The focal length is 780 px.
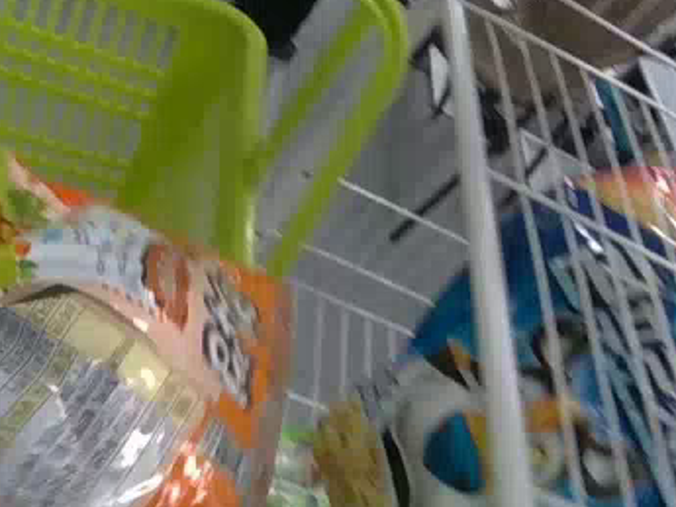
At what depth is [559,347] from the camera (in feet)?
1.540

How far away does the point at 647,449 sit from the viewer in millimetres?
414

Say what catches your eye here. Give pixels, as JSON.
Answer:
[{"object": "green basket", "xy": [206, 14]}]

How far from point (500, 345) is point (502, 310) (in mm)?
18

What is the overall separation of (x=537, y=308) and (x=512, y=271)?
0.031 metres

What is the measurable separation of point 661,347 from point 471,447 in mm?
120

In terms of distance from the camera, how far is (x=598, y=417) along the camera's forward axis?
43.8cm

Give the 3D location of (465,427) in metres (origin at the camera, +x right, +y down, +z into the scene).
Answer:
(0.077, 0.108, 0.482)

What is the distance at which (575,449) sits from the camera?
43.5cm

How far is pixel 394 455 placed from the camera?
502 mm

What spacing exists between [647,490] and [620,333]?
9.1cm

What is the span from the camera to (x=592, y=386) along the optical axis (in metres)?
0.450

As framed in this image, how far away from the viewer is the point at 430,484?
47.5 cm

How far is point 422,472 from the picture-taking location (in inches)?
19.01

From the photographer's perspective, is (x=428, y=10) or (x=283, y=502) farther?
(x=283, y=502)

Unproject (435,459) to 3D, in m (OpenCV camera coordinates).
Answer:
(0.060, 0.128, 0.482)

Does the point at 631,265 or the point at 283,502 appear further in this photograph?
the point at 283,502
